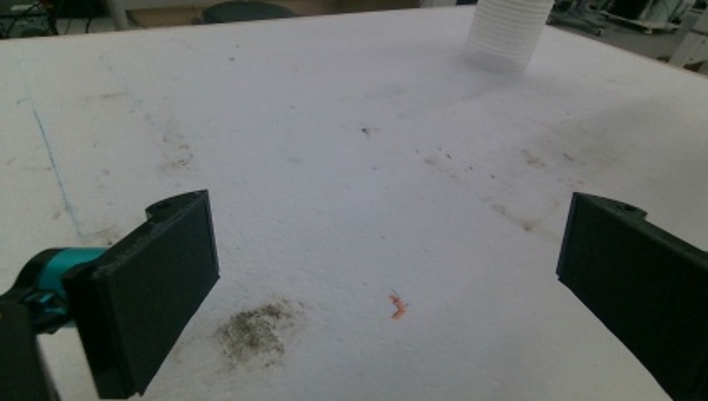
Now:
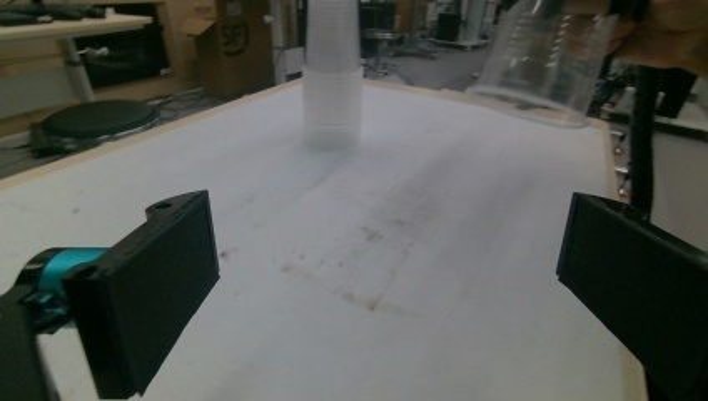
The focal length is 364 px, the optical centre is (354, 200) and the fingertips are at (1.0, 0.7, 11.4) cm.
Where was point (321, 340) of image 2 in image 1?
[464, 238]
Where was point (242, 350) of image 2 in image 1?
[376, 218]
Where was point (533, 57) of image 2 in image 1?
out of view
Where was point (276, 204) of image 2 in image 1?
[424, 103]
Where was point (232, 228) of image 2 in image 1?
[377, 110]
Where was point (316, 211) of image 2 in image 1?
[469, 120]
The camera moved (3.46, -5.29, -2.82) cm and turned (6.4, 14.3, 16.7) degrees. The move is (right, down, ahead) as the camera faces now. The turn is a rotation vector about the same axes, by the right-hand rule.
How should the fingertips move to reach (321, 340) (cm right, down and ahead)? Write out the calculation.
Match in image 1: (464, 238)
Lens distortion: small
Without the rotation = (464, 238) rotated by (-6.4, -14.3, -16.7) degrees = (384, 257)
Parallax in y = 257 - 340 = -83 px
Pixels from centre = 257 - 200 = 57 px
Depth = (focal length · move down - pixels from centre · move ahead) / parallax = (364 · (-5.29) - 57 · (-2.82)) / (-83) = (-1925.56 - (-160.74)) / (-83) = -1764.82 / (-83) = 21.3 cm
Right of the camera = (x - centre x) · depth / focal length = (321 - 354) · 21.3 / 364 = -1.9 cm
Down from the camera = (y - centre y) · depth / focal length = (340 - 200) · 21.3 / 364 = 8.2 cm
From the fingertips = (right, down, depth) - fingertips = (-1.9, 8.2, 21.3) - (1.0, 0.7, 11.4) = (-2.9, 7.5, 9.9) cm
Between the fingers? no
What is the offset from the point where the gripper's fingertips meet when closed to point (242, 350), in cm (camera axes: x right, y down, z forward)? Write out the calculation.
Match in image 1: (376, 218)
Lens distortion: small
Without the rotation = (376, 218) rotated by (-6.4, -14.3, -16.7) degrees = (296, 265)
Parallax in y = 265 - 350 = -85 px
Pixels from centre = 265 - 200 = 65 px
Depth = (focal length · move down - pixels from centre · move ahead) / parallax = (364 · (-5.29) - 65 · (-2.82)) / (-85) = (-1925.56 - (-183.3)) / (-85) = -1742.26 / (-85) = 20.5 cm
Right of the camera = (x - centre x) · depth / focal length = (242 - 354) · 20.5 / 364 = -6.3 cm
Down from the camera = (y - centre y) · depth / focal length = (350 - 200) · 20.5 / 364 = 8.4 cm
From the fingertips = (right, down, depth) - fingertips = (-6.3, 8.4, 20.5) - (1.0, 0.7, 11.4) = (-7.3, 7.7, 9.1) cm
Between the fingers? no
